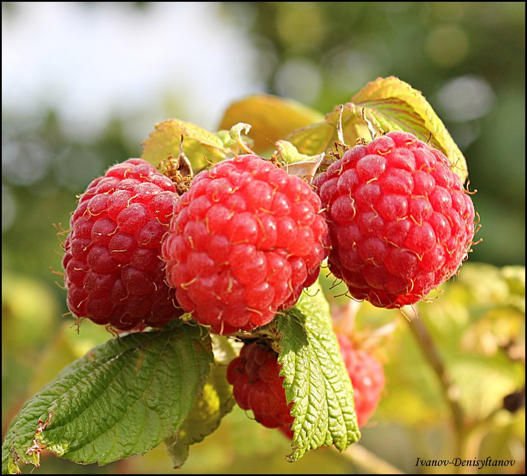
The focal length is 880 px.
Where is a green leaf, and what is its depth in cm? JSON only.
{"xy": [316, 377], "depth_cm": 11.0}
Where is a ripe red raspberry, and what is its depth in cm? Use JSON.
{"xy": [395, 220], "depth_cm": 10.4}
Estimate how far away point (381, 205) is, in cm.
10.5
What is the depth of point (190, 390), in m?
0.11
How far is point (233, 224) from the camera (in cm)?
9.9
